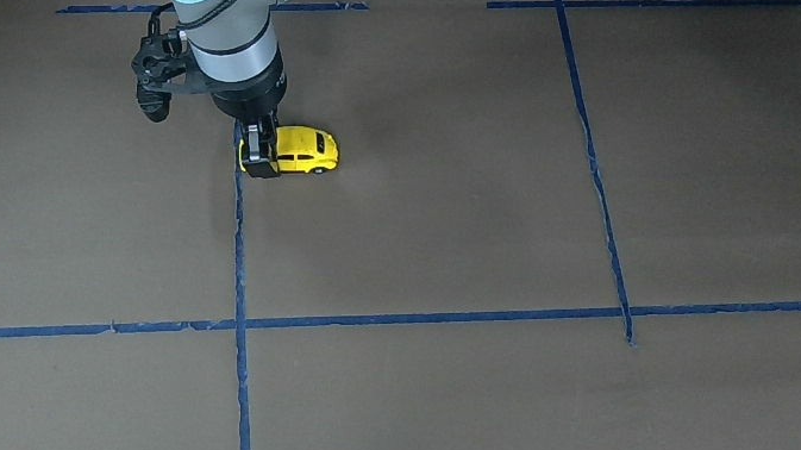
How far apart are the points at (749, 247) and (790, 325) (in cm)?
9.1
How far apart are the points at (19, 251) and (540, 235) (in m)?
0.553
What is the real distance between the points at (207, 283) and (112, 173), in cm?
16.4
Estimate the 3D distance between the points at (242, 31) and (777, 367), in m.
0.641
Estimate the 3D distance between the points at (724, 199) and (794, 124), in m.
0.146
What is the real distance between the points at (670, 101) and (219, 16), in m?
0.595
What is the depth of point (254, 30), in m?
0.682
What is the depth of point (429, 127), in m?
0.936
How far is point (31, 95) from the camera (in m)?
0.931
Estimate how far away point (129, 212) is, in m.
0.880
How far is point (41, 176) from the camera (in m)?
0.889
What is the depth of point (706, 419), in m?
0.812
